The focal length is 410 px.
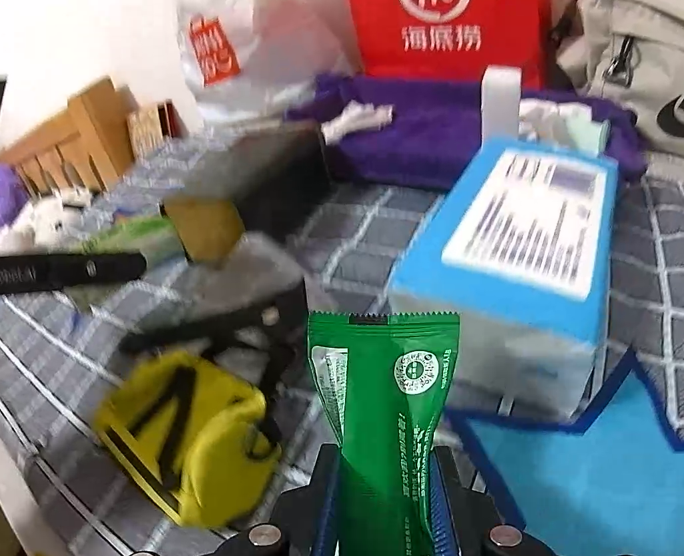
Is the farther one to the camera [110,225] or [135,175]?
[135,175]

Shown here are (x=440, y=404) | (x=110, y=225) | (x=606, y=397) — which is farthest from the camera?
(x=110, y=225)

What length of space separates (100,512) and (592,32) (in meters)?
0.58

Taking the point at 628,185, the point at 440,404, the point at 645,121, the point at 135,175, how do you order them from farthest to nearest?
the point at 135,175 → the point at 645,121 → the point at 628,185 → the point at 440,404

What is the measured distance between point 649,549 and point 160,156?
64.8cm

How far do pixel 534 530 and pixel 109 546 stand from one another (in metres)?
0.20

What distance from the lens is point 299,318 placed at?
0.23 m

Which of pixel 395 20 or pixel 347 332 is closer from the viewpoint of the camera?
pixel 347 332

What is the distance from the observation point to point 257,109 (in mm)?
533

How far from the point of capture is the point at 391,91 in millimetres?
472

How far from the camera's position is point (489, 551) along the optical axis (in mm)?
63

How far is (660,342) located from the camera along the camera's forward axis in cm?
17.3

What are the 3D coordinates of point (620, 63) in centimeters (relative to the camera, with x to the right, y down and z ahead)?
(27.9, -24.6, 32.0)

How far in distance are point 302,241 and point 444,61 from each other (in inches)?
12.02

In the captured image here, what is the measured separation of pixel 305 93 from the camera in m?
0.50

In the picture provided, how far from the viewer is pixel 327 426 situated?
0.597ft

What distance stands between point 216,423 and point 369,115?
0.36 metres

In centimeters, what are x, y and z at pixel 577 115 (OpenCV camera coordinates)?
(22.6, -17.5, 34.3)

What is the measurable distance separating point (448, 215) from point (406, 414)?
0.11m

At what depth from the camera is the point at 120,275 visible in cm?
20.4

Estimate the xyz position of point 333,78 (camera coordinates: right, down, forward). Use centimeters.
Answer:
(-1.7, -25.8, 48.6)

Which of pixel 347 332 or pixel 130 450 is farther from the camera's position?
pixel 130 450

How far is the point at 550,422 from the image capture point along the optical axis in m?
0.16
